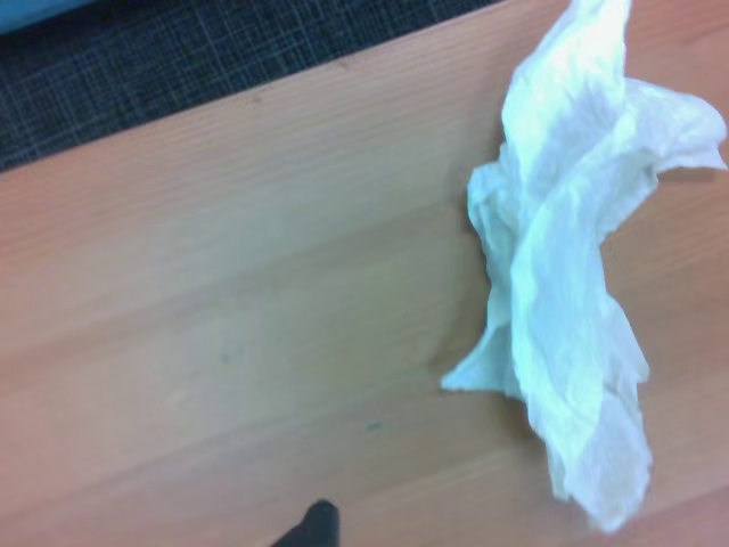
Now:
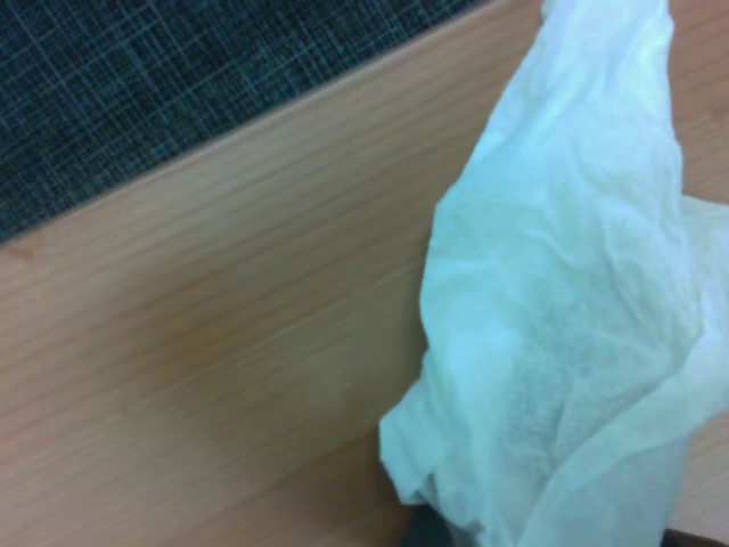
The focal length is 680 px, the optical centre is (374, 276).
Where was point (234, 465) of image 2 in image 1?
[430, 188]
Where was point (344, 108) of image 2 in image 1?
[505, 28]
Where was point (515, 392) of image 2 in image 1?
[569, 153]
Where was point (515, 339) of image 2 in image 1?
[572, 133]
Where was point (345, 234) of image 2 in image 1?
[497, 85]
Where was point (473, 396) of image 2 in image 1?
[550, 153]
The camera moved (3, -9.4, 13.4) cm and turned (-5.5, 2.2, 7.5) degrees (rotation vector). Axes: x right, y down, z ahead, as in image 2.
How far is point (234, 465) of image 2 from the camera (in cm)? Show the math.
Same point in image 1: (430, 188)
Lens distortion: small
Corrected for the turn = (430, 188) rotated by (5.5, -2.2, -7.5) degrees = (388, 116)
Shift in y = 116 − 465 = -349 px
Pixels from centre = 116 − 276 = -160 px
Depth = (focal length × move down − pixels from centre × move ahead) / shift = (680 × (-9.4) − (-160) × 13.4) / (-349) = (-6392 − (-2144)) / (-349) = -4248 / (-349) = 12.2 cm
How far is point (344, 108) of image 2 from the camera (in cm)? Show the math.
Same point in image 1: (505, 28)
Lens distortion: small
Corrected for the turn = (505, 28) rotated by (5.5, -2.2, -7.5) degrees = (444, -61)
Shift in y = -61 − 108 = -169 px
Pixels from centre = -61 − 276 = -337 px
Depth = (focal length × move down − pixels from centre × move ahead) / shift = (680 × (-9.4) − (-337) × 13.4) / (-169) = (-6392 − (-4515.8)) / (-169) = -1876.2 / (-169) = 11.1 cm
